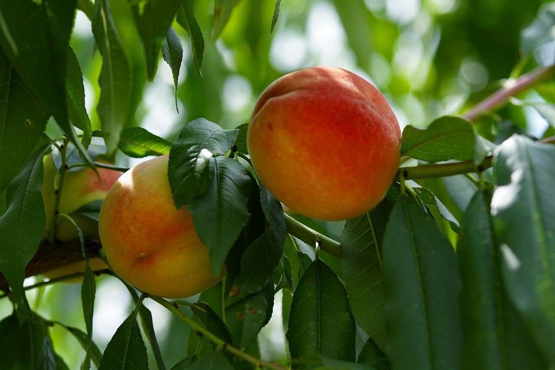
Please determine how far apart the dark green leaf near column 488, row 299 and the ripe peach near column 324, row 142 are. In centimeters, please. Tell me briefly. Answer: About 10.1 centimetres, straight-line.
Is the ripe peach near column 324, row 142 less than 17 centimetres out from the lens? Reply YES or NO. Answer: NO
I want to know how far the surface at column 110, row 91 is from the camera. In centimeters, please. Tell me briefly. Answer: The surface at column 110, row 91 sits about 33.1 centimetres away.
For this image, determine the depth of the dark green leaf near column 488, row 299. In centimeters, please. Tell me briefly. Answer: I'd say 32.8 centimetres.
